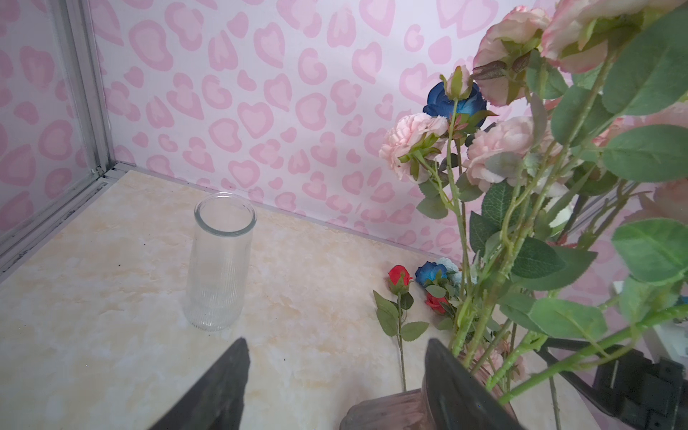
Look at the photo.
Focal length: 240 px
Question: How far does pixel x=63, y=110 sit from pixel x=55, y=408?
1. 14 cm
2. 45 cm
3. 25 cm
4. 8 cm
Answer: 2.

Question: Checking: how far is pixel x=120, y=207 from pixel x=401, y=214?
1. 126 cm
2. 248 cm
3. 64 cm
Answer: 3.

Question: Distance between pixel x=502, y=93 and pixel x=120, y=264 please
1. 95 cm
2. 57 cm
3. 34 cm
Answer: 2.

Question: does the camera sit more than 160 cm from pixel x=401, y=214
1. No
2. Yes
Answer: 1.

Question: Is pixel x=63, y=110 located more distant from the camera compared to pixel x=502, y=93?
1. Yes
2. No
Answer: 1.

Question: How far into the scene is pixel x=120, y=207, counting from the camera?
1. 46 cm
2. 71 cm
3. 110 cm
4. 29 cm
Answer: 1.

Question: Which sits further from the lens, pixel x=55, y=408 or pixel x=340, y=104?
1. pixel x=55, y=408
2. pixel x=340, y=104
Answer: 2.

